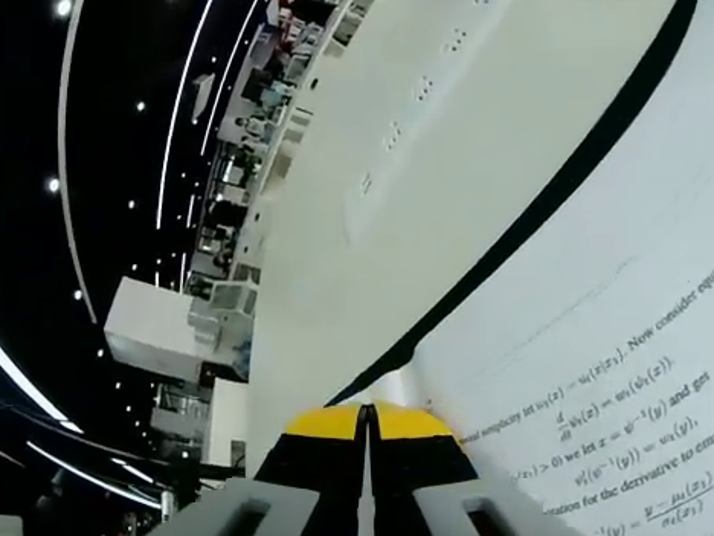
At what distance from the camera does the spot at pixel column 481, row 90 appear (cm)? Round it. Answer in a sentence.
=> The spot at pixel column 481, row 90 has a depth from the camera of 14cm.
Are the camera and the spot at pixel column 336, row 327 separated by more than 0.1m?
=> Yes
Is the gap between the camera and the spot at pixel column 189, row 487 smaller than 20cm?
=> No
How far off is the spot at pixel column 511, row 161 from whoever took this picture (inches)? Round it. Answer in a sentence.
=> Seen from the camera, the spot at pixel column 511, row 161 lies at a depth of 4in.
